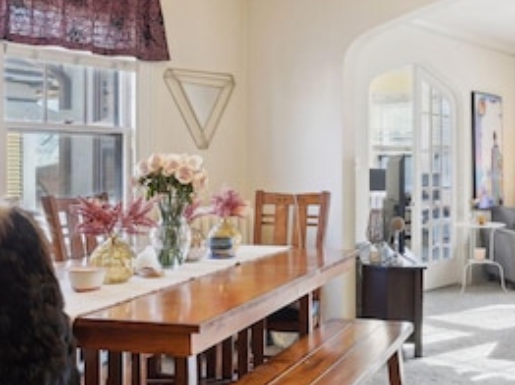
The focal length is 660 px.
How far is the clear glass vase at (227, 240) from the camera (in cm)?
313.1
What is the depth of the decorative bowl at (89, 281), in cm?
226.8
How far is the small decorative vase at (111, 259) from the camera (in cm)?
246.5
